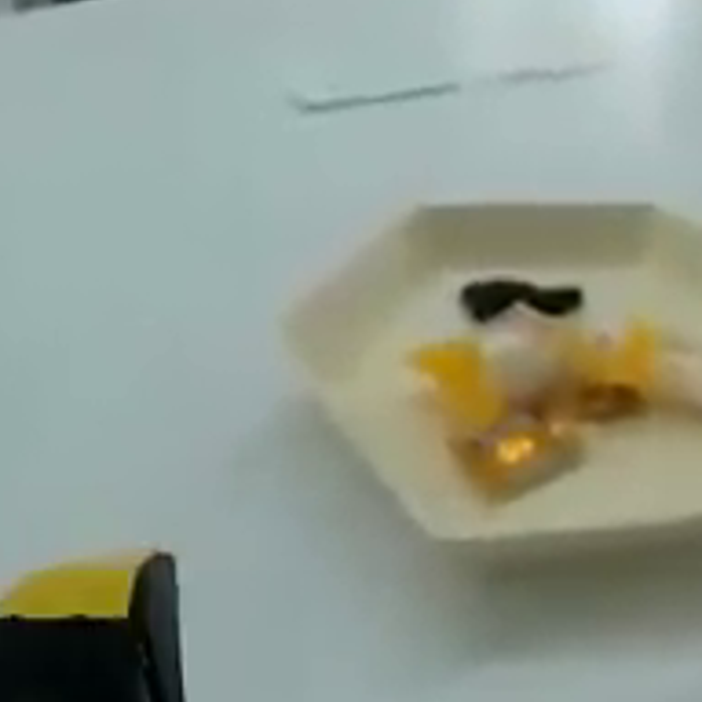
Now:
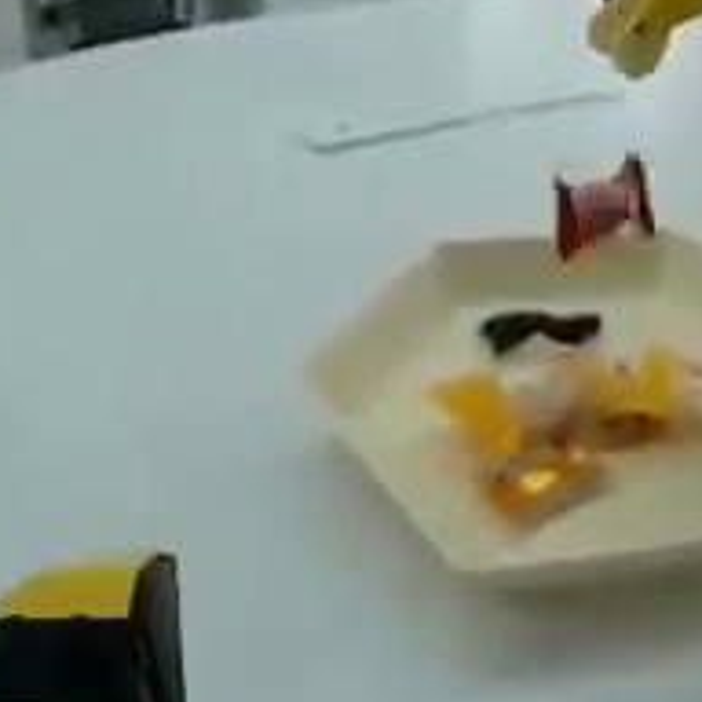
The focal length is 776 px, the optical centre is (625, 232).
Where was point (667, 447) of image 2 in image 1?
[646, 422]
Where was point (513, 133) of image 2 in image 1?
[501, 101]
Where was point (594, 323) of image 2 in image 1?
[575, 295]
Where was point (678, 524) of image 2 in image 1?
[657, 500]
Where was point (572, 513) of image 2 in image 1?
[549, 485]
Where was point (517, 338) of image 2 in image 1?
[498, 306]
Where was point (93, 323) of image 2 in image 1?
[70, 274]
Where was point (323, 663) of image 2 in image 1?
[293, 628]
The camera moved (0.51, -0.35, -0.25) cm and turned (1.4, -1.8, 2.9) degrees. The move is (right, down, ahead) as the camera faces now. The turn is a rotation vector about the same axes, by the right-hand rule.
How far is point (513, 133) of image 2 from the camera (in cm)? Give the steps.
In image 1: (501, 101)
Lens distortion: small
With the camera's turn undone = (501, 101) rotated by (-1.4, 1.8, -2.9) degrees = (520, 127)
Parallax in x = 520 - 513 = 7 px, too small to triangulate
Depth by eye ≈ 59.9 cm
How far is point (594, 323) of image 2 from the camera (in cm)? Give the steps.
In image 1: (575, 295)
Lens distortion: small
With the camera's turn undone = (575, 295) rotated by (-1.4, 1.8, -2.9) degrees = (603, 316)
Parallax in x = 603 - 594 = 9 px, too small to triangulate
Depth by eye ≈ 34.2 cm
